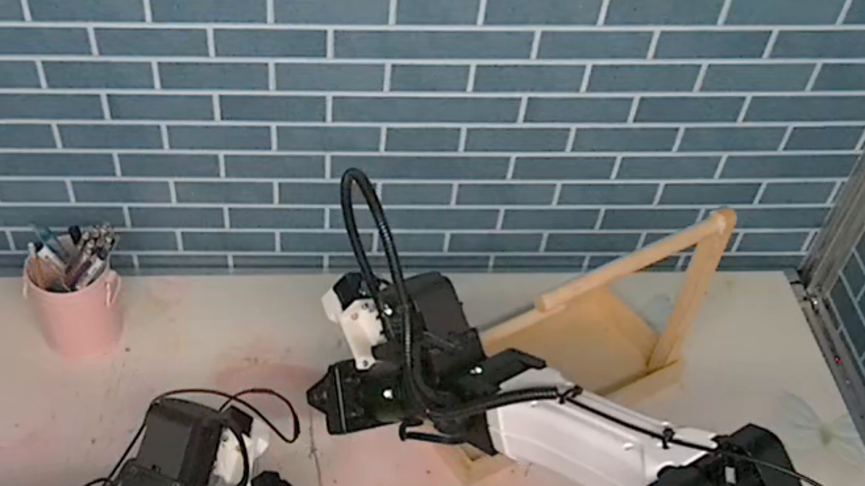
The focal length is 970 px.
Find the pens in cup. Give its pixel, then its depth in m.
(79, 256), 1.021 m
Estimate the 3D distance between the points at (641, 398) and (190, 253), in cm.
58.3
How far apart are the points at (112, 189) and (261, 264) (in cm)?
21.4
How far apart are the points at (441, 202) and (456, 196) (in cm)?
1.9
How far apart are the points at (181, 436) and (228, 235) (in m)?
0.522
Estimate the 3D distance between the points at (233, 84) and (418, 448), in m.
0.446
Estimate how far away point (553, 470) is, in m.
0.703
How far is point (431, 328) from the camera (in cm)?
79.8
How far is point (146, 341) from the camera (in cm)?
116.8
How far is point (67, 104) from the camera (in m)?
1.075
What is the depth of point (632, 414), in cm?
66.4
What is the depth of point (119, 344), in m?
1.164
